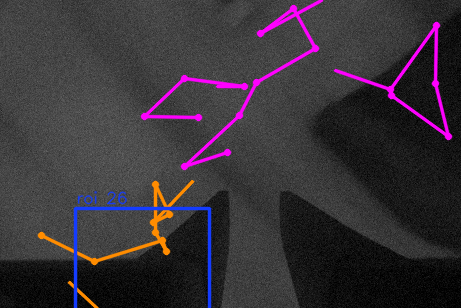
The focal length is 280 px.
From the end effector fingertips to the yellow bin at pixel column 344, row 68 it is 223 mm.
